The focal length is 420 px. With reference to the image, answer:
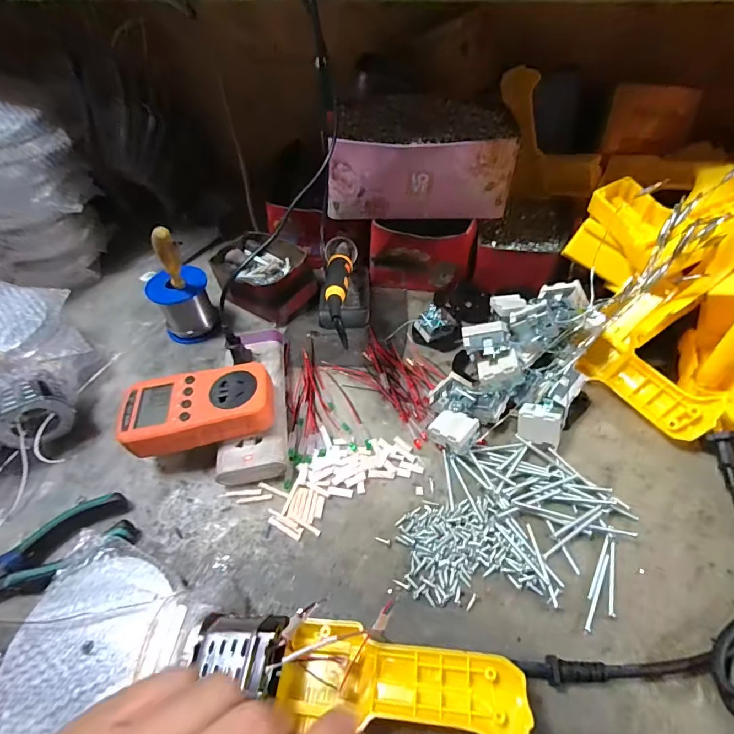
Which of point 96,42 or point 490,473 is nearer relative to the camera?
point 490,473

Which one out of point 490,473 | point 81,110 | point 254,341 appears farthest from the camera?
point 81,110

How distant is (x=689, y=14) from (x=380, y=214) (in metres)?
0.479

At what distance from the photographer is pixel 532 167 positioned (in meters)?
0.550

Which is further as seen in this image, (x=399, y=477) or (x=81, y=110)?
(x=81, y=110)

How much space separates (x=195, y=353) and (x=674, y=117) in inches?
25.65

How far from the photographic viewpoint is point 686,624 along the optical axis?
28.6 centimetres

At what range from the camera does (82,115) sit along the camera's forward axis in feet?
1.955

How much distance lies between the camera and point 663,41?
56.9 centimetres

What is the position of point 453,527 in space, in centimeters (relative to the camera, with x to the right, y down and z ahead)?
(7.1, 13.2, 33.7)

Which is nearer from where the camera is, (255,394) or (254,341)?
(255,394)

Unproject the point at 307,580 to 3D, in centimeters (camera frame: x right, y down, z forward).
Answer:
(-4.6, 16.7, 32.2)

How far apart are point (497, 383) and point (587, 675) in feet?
0.714

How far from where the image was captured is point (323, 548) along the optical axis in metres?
0.338

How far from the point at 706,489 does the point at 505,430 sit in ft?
0.570

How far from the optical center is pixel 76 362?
1.509 ft

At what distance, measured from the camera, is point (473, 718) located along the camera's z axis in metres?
0.233

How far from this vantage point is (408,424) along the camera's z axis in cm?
40.8

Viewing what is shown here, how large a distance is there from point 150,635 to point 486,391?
1.030 feet

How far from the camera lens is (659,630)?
0.933 feet

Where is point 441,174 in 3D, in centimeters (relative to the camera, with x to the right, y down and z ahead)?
(7.9, -20.3, 45.3)

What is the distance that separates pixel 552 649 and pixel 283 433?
0.879 feet

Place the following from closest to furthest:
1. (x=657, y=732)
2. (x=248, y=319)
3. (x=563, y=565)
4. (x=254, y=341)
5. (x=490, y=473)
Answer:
1. (x=657, y=732)
2. (x=563, y=565)
3. (x=490, y=473)
4. (x=254, y=341)
5. (x=248, y=319)
